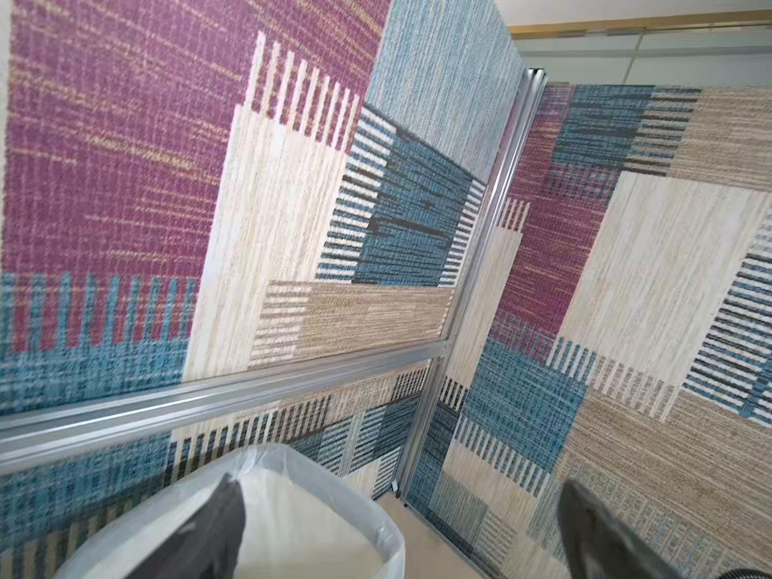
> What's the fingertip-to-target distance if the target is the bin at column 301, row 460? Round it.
38 cm.
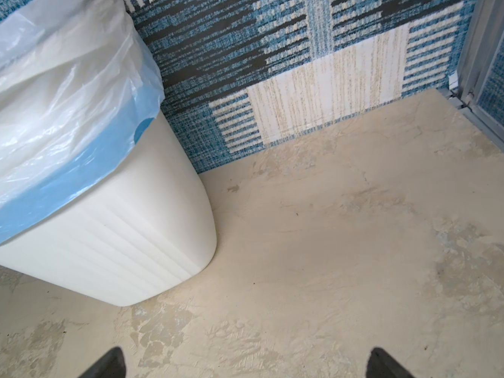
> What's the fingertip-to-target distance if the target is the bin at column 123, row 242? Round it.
22 cm.
